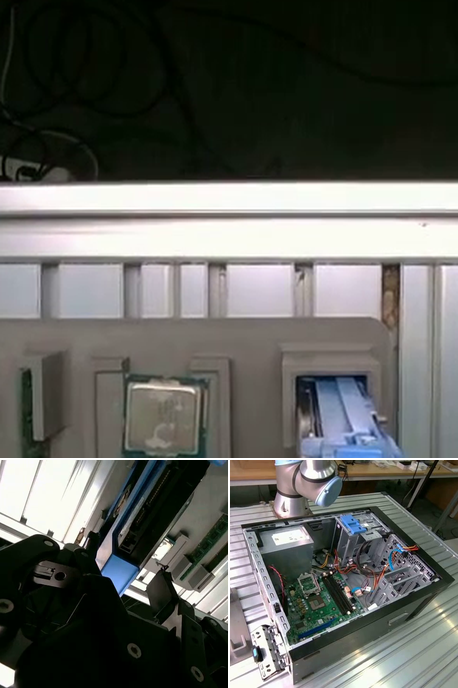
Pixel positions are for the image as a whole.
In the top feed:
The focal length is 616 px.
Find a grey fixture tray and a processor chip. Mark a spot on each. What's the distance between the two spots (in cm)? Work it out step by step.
Grey fixture tray: at (242, 347), depth ≈ 27.7 cm
Processor chip: at (163, 418), depth ≈ 26.7 cm
Offset in the image plane ≈ 4.5 cm
Depth offset = 27.7 − 26.7 = 1.0 cm
Distance = √(offset in the image plane² + depth offset²) = √(4.5² + 1.0²) = 4.6 cm
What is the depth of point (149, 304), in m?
0.29
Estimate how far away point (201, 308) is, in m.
0.28
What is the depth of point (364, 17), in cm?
110.1
